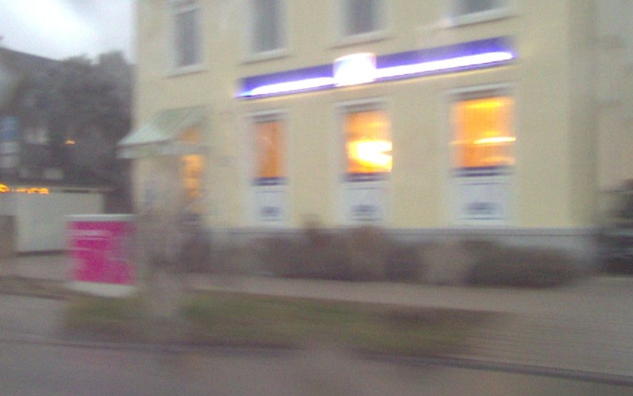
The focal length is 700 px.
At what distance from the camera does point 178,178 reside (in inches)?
789

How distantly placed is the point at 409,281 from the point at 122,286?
5.36 meters

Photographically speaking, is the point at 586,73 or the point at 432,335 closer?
the point at 432,335

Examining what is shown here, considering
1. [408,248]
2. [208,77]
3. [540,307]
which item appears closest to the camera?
[540,307]

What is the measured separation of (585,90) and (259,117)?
762 cm

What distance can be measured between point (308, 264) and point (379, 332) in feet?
18.7

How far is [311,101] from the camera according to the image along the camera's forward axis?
17460 mm

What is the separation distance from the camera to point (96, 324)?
9.53 meters

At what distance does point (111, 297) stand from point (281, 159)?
301 inches

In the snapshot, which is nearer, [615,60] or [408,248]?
[408,248]

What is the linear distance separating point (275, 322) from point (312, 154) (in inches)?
324

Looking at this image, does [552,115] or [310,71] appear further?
[310,71]

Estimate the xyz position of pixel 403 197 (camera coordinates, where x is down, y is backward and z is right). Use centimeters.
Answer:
(0, -1627, 193)

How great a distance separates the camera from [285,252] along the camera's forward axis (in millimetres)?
16070

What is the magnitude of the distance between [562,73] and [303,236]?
6.01 meters

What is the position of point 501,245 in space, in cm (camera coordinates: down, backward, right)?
(95, -1517, 376)

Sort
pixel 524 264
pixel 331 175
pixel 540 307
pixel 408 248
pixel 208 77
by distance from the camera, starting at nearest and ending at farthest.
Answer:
pixel 540 307, pixel 524 264, pixel 408 248, pixel 331 175, pixel 208 77

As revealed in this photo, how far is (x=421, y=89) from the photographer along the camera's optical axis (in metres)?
16.1

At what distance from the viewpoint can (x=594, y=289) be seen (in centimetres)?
1241

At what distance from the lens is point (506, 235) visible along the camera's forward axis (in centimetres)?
1515

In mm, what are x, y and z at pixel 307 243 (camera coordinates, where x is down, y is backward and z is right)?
(971, -15227, -221)

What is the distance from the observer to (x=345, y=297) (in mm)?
12211

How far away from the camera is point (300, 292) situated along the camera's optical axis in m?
13.1
